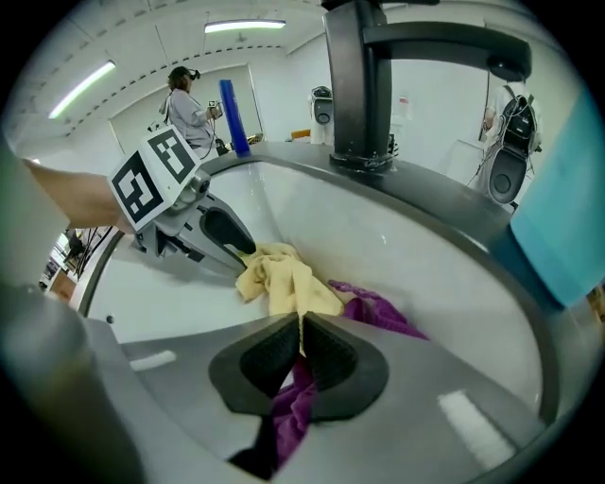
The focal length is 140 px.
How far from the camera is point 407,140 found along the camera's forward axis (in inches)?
67.30

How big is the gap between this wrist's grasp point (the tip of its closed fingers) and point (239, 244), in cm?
15.8

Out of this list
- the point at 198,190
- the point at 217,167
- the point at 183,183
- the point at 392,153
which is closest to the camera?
the point at 183,183

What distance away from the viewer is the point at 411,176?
4.19 inches

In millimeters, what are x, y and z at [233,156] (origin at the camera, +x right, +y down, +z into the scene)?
(-169, -219, 314)

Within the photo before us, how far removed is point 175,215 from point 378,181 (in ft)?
0.668

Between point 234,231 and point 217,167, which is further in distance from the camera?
point 217,167

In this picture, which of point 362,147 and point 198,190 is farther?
point 198,190

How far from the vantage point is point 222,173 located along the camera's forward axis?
0.262m

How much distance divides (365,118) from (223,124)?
14.561 ft

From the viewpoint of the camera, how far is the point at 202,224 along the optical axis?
6.22 inches

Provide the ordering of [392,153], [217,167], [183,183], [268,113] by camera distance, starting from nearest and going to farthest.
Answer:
1. [183,183]
2. [217,167]
3. [392,153]
4. [268,113]

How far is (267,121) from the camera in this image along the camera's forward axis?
3.209 metres

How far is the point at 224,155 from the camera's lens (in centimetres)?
36.6

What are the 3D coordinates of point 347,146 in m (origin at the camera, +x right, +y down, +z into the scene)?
(0.049, -0.100, 0.130)

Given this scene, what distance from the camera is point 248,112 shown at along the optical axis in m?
2.886

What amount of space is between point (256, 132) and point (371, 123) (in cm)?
458.5

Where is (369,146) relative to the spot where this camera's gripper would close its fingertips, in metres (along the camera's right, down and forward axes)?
(0.074, -0.146, 0.010)

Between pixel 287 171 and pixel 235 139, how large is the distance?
255mm

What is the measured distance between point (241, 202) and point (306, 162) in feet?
0.585

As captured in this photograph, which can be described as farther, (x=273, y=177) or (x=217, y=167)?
(x=217, y=167)

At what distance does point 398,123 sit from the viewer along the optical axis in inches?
59.22

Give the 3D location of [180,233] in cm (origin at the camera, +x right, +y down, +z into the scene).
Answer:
(-13.1, -0.9, 12.9)

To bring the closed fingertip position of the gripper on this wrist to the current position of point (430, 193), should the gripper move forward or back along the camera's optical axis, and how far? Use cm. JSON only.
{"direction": "back", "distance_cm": 2.1}

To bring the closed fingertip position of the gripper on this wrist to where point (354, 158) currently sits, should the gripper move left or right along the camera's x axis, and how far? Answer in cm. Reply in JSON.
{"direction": "right", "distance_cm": 6.1}

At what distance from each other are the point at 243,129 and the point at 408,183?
0.393 m

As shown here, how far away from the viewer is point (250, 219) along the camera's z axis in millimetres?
289
